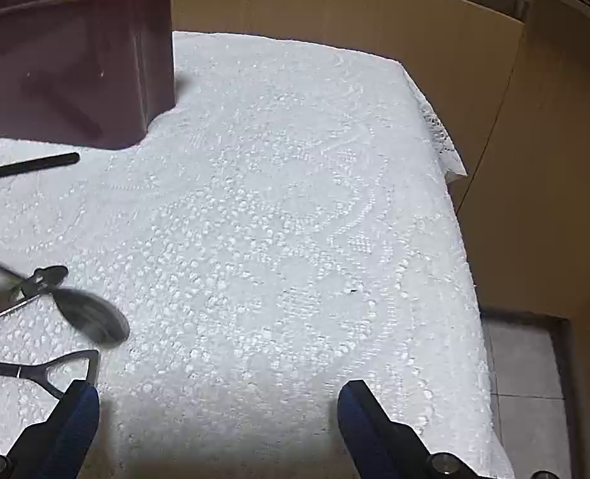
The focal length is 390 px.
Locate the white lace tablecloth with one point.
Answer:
(284, 229)

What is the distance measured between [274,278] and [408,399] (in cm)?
7.6

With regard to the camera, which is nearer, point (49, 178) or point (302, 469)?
point (302, 469)

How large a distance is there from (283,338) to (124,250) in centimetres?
8.4

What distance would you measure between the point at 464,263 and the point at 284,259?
0.313 feet

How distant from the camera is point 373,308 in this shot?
0.535ft

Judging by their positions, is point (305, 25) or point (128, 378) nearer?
point (128, 378)

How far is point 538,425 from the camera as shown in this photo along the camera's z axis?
2.108 ft

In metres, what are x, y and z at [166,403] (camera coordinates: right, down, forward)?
(-0.044, 0.057, 0.122)

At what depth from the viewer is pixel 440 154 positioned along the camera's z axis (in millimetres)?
430

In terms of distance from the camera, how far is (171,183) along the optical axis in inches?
8.09

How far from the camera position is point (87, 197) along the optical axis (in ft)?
0.630

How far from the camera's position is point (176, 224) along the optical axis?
0.184 metres

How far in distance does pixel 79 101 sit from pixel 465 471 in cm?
25.2

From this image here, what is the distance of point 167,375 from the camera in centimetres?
13.0

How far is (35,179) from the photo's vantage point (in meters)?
0.200

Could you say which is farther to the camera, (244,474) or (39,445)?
(244,474)

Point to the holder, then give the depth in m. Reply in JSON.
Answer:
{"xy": [68, 64], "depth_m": 0.182}

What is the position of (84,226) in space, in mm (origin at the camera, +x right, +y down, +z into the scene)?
(-105, -8, 176)
